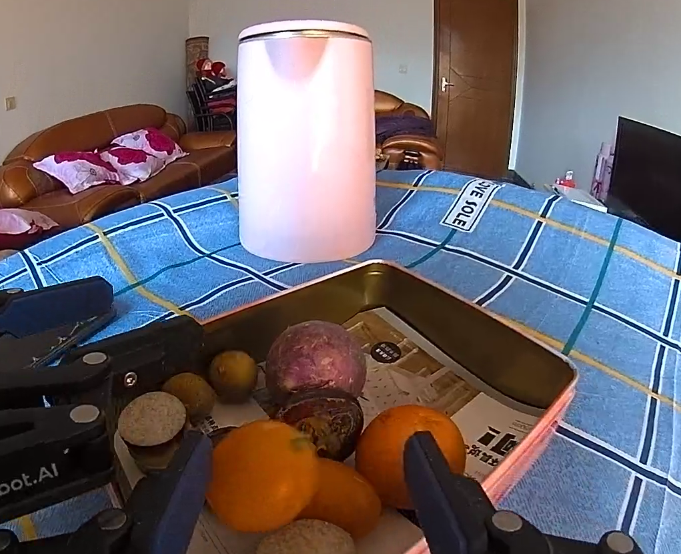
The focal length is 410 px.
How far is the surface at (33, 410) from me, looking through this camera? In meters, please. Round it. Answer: 0.07 meters.
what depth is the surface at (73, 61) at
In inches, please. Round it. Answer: 91 inches.
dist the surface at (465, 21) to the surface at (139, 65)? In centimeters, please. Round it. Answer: 316 centimeters.
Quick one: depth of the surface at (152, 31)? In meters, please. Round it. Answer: 3.16 meters.
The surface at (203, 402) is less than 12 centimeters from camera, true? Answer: No.
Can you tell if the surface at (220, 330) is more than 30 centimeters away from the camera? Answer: No.
